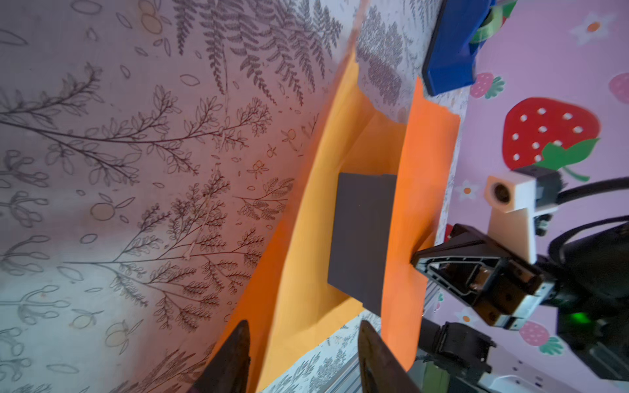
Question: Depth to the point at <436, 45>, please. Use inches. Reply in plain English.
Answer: The depth at the point at <436, 45> is 14.0 inches.

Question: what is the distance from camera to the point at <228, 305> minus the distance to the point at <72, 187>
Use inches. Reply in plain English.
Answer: The depth offset of the point at <228, 305> relative to the point at <72, 187> is 2.8 inches.

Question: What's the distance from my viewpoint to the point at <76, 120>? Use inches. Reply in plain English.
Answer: The depth of the point at <76, 120> is 4.0 inches.

